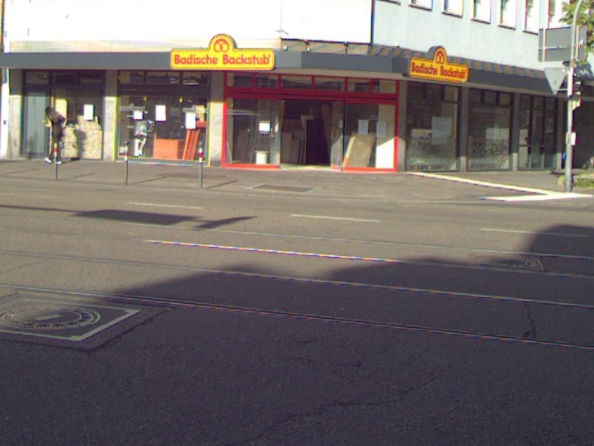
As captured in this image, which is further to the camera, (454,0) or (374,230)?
(454,0)

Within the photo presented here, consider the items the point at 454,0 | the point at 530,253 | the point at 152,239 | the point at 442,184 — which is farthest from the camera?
the point at 454,0

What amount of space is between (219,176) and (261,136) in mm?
8115

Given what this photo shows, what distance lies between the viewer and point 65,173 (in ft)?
61.4

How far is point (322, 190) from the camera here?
17401 mm

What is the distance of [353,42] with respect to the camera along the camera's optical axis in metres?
22.8

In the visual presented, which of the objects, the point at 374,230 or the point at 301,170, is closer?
the point at 374,230

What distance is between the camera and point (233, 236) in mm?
9710

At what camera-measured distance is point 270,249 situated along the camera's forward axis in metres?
8.73

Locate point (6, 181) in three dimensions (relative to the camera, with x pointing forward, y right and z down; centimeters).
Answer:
(1556, -572, -77)

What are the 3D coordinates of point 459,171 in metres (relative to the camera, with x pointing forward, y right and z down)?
(23.65, 4.60, -1.44)

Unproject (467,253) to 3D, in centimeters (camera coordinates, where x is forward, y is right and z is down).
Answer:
(937, 188, 30)

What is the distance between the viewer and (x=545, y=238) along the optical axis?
428 inches

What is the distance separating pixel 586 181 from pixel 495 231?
13.5 metres

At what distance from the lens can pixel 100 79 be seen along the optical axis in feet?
78.8

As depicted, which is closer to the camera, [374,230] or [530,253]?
[530,253]

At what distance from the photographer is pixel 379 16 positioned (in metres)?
23.5

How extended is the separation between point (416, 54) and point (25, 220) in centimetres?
1432

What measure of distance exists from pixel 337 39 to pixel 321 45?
226cm

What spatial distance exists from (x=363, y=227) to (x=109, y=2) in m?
15.5

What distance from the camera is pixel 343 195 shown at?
16134 millimetres

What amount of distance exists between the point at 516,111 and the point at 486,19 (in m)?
6.06

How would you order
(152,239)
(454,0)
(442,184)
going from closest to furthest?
(152,239), (442,184), (454,0)
